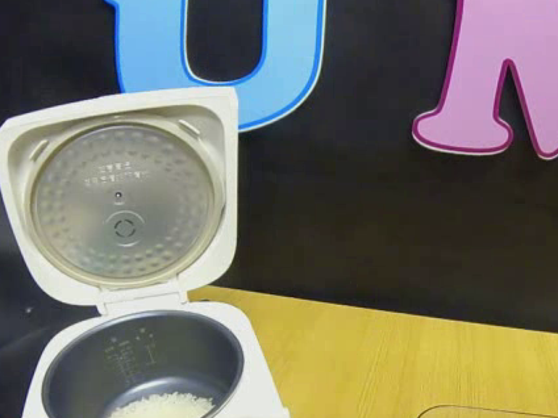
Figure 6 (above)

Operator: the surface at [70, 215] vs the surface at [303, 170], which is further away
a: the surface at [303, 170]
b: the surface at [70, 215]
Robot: a
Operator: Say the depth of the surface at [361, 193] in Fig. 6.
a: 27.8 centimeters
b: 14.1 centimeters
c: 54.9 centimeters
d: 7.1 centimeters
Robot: c
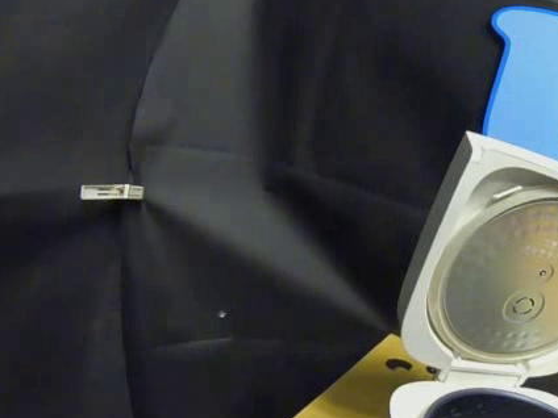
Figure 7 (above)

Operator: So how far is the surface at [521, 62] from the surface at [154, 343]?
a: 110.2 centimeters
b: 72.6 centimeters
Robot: b
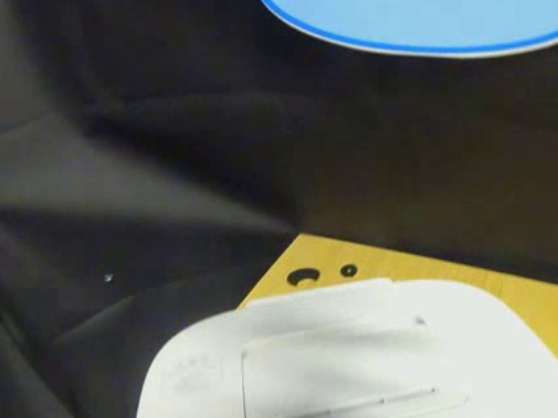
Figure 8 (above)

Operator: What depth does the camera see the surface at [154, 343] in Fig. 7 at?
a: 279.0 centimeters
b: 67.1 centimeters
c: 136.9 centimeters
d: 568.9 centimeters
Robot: b
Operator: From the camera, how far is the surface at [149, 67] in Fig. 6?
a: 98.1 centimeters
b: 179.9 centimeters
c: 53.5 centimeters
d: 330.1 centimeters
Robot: c
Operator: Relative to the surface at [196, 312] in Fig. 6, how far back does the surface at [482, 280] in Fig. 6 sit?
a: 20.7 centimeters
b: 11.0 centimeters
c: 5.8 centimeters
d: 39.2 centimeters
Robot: b
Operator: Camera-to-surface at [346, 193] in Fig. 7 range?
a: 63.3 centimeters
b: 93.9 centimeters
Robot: a
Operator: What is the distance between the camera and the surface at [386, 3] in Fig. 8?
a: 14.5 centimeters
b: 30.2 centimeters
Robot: b
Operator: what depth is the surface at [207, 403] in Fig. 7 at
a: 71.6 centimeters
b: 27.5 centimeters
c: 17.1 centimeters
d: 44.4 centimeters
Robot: a
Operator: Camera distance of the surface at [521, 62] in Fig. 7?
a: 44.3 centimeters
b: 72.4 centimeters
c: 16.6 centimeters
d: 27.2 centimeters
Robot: a
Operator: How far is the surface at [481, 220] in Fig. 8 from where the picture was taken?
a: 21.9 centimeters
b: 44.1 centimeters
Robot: b
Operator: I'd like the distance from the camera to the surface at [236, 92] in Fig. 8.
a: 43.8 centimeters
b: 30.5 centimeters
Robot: a
